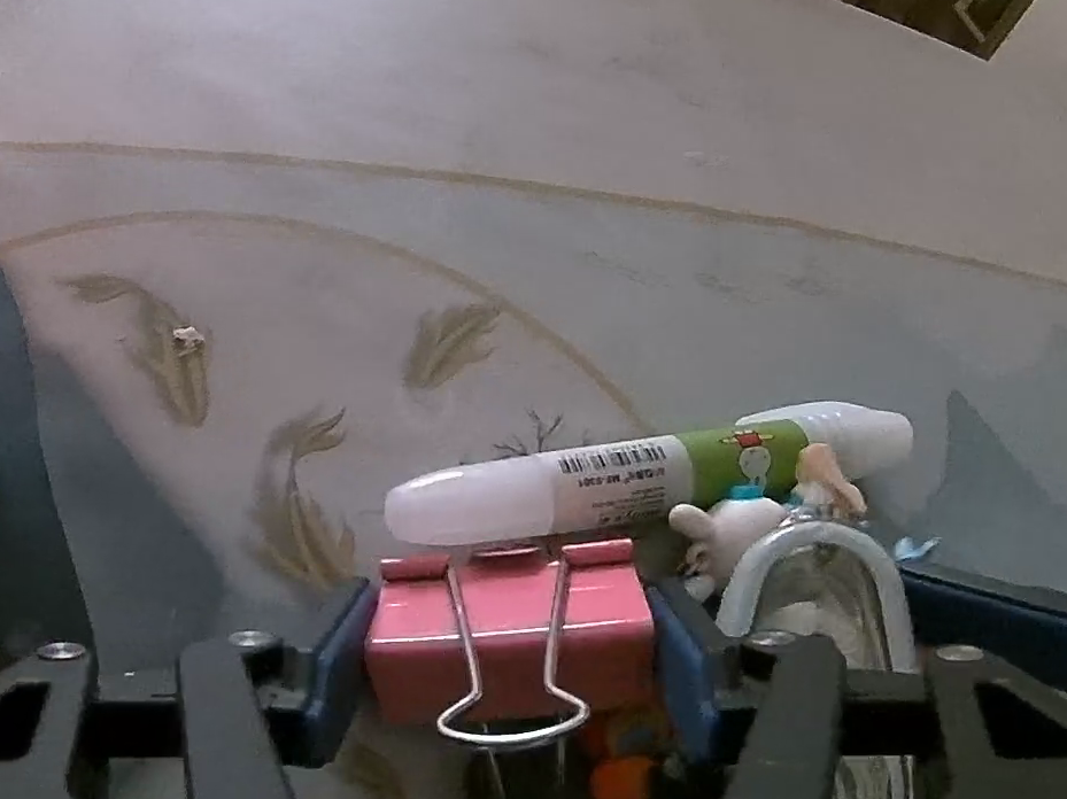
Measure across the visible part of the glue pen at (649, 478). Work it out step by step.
Actual size ≈ 1.8 cm
Edge pixels: (642, 438), (657, 518)
Size in pixels = sqrt((657 - 642)^2 + (518 - 438)^2) = 81 px
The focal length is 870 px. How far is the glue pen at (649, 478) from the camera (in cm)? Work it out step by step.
Depth = focal length * actual size / size in pixels = 870 * 1.8 / 81 = 19.3 cm
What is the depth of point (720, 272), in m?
0.257
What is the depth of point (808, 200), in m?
0.291
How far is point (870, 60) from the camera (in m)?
0.372
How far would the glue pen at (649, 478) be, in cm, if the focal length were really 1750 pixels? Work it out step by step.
Depth = focal length * actual size / size in pixels = 1750 * 1.8 / 81 = 38.9 cm
